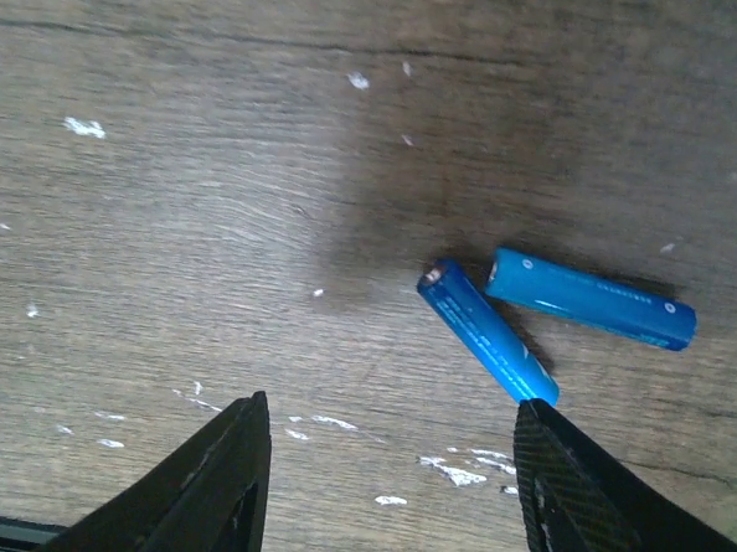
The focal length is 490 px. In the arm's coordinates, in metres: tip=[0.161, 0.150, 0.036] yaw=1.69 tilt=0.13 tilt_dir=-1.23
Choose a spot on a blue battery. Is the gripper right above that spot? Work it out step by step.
Blue battery: at (448, 290)
Where the gripper would land: (416, 344)
Error right in the picture ≈ 0.008 m
Error up in the picture ≈ 0.021 m
Picture right, in the arm's axes = (cos(yaw), sin(yaw)) = (cos(1.69), sin(1.69)) = (-0.119, 0.993)
Picture up, in the arm's axes = (-sin(yaw), cos(yaw)) = (-0.993, -0.119)
Move = error right × picture right + error up × picture up = 0.008 × (-0.119, 0.993) + 0.021 × (-0.993, -0.119) = (-0.022, 0.005) m
Target = tip + move = (0.161, 0.150) + (-0.022, 0.005) = (0.139, 0.155) m
Length of the move = √((-0.022)² + 0.005²) = 0.023 m
Lined up (within 0.02 m)? 0.023 ≥ 0.02, so no
